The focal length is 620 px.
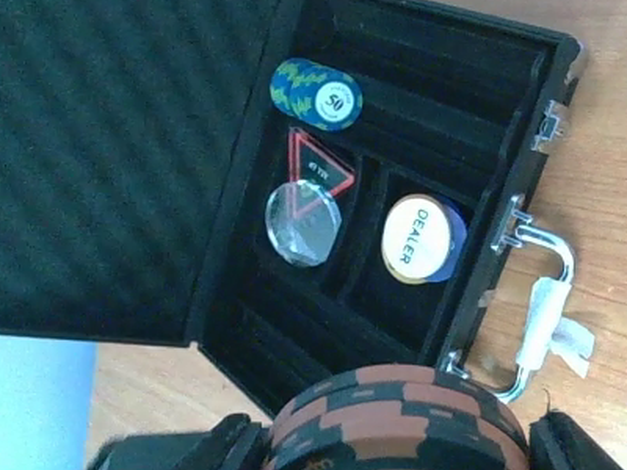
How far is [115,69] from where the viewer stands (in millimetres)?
416

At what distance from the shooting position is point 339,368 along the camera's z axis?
1.351 feet

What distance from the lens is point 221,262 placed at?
0.479 meters

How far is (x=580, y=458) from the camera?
7.1 cm

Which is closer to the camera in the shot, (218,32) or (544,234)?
(544,234)

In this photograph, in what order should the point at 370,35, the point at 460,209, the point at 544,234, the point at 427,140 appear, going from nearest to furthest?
the point at 544,234 → the point at 460,209 → the point at 427,140 → the point at 370,35

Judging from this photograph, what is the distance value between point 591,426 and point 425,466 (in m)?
0.281

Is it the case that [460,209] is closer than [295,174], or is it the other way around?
[460,209]

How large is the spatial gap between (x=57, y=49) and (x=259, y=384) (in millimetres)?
262

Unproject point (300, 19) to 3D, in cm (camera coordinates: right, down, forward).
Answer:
(-0.9, -15.0, 42.8)

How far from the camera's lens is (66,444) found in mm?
732

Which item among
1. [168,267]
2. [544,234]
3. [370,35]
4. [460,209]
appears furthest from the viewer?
[168,267]

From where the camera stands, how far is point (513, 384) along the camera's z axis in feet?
1.084

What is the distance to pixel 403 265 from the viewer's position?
1.201 feet

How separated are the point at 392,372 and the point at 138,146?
38.5 centimetres

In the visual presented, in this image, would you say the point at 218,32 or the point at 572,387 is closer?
the point at 572,387

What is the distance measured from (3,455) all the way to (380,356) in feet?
1.618

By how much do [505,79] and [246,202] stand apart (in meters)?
0.215

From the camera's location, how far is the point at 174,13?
0.417 m

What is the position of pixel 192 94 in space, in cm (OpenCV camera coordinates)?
(-8.4, -9.8, 43.9)

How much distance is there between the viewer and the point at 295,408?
0.086 metres

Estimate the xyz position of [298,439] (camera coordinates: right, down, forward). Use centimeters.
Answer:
(-0.2, 2.6, 7.8)

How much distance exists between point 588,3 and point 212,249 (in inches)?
12.11
